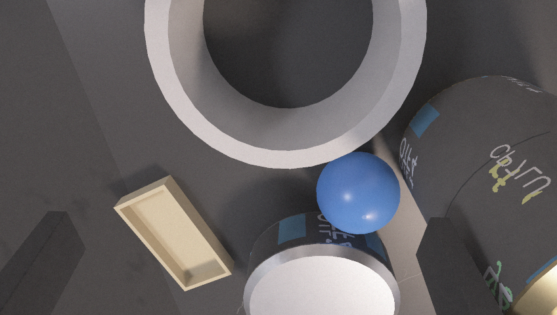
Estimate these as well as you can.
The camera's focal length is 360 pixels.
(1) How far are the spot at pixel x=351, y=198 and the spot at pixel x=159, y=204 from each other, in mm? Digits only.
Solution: 111
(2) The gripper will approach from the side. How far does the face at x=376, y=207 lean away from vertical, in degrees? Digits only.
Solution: 69
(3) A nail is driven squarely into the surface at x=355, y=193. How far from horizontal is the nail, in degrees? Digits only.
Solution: 54
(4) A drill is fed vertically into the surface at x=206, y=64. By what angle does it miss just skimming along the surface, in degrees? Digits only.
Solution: 0
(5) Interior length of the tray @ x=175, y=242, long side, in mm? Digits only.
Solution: 65
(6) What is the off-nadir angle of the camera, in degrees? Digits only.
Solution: 27
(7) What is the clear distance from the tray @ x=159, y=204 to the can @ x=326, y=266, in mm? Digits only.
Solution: 10
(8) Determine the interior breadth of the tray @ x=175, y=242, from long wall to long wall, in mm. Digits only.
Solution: 30
